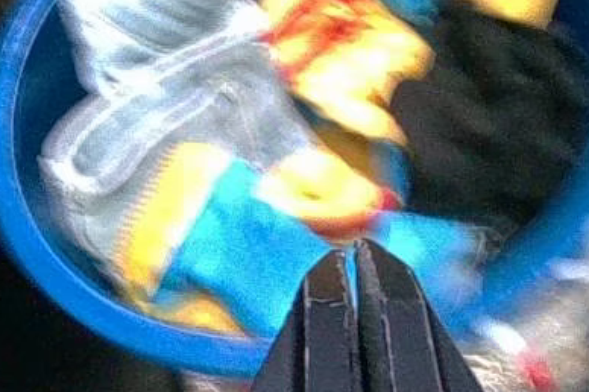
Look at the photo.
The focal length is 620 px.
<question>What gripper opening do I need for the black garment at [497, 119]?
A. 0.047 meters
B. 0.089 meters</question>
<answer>B. 0.089 meters</answer>
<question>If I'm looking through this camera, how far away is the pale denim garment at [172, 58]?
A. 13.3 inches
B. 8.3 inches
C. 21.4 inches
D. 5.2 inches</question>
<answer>A. 13.3 inches</answer>
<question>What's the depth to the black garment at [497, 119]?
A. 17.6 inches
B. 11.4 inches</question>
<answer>B. 11.4 inches</answer>
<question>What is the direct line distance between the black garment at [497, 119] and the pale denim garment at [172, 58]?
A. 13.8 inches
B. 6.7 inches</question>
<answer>B. 6.7 inches</answer>
